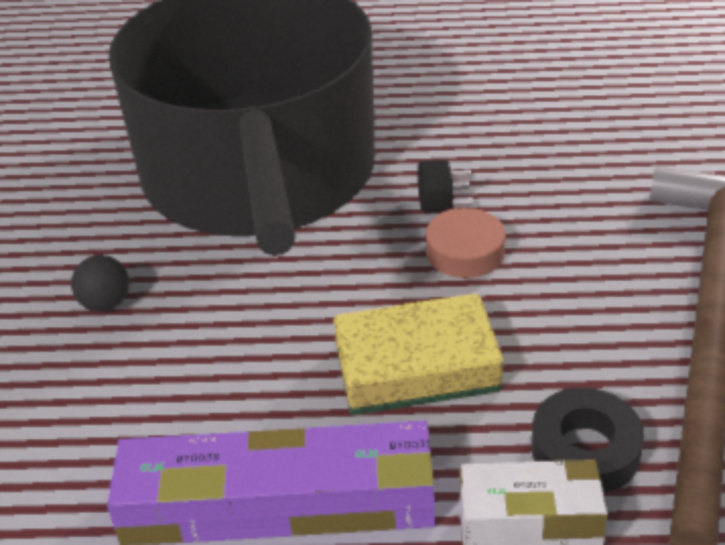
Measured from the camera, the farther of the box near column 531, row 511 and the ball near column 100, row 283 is the ball.
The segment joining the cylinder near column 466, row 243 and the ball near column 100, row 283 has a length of 25.5 centimeters.
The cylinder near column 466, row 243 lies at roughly 78.0 centimeters from the camera.
